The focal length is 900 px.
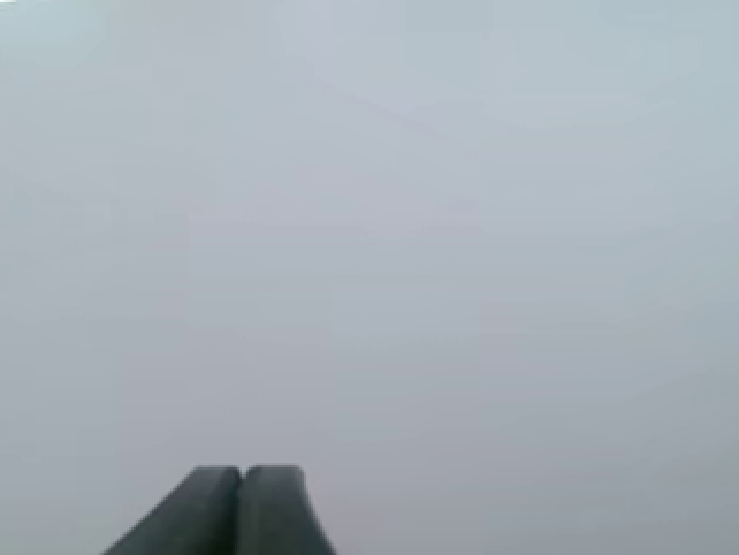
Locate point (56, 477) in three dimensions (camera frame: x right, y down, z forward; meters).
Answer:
(-0.156, 0.100, 0.440)

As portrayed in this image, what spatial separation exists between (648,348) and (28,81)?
0.35 m

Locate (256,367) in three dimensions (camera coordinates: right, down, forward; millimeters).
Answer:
(-57, 45, 449)

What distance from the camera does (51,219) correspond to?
0.46m

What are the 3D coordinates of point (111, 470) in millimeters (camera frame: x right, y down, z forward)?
(-129, 97, 441)

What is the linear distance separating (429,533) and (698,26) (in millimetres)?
297

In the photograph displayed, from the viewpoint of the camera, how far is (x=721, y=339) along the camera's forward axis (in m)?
0.46

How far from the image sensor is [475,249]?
0.46 meters

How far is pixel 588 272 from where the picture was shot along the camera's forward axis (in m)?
0.46

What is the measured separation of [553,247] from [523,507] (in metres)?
0.13

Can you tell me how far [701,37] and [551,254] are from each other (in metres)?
0.14

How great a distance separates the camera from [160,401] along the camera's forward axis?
0.45 m

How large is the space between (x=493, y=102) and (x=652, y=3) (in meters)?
0.10

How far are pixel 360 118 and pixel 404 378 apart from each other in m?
0.14

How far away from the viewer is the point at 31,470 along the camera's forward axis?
1.443ft

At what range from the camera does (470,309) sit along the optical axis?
1.490ft

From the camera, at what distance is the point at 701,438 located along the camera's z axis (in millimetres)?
449

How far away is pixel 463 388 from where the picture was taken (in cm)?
45.0
